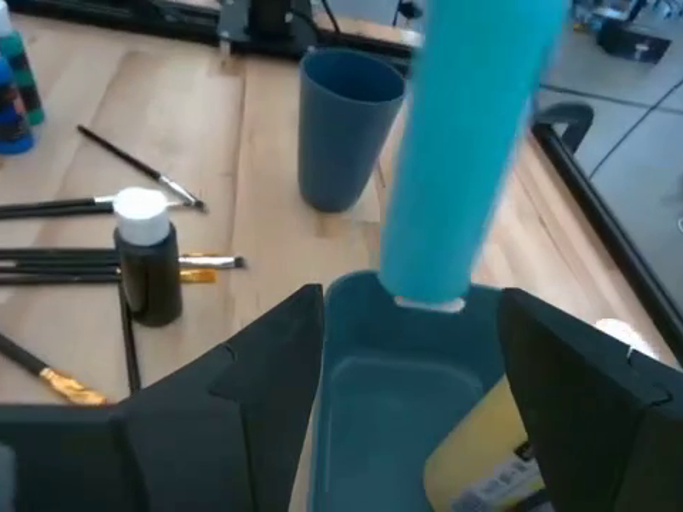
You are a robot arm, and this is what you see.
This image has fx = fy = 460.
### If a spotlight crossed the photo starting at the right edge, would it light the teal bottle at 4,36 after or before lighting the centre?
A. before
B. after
B

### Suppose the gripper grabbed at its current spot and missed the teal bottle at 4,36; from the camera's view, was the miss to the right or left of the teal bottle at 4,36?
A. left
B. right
B

